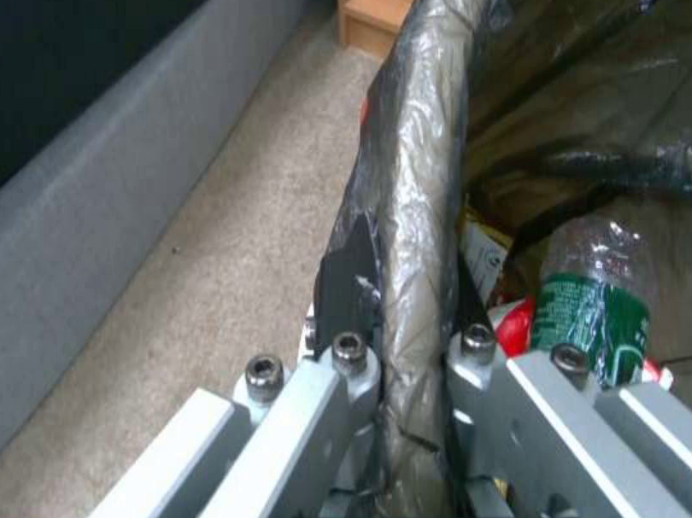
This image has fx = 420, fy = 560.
I want to know how far the spot at pixel (102, 89) is from the camera. No need to be exact. Reply in plain English.
Answer: It's 448mm away.
Find the depth of the bottle at (596, 310). No need to be exact. Reply in plain English.
Answer: Its depth is about 232mm.
The spot at pixel (495, 385) is it farther from camera than the spot at pixel (169, 346)?
Answer: no
Which is nearer to the camera, would you say: the spot at pixel (343, 31) or the spot at pixel (142, 346)? Reply in plain English.
Answer: The spot at pixel (142, 346), by the look of it.
Quick one: depth of the spot at pixel (664, 144)? No need to be exact. Reply in plain English.
Answer: 212mm, roughly.
From this vantage point, how far off is the spot at pixel (64, 194)? No need to be exact. Reply in plain English.
Answer: The spot at pixel (64, 194) sits about 427mm away.
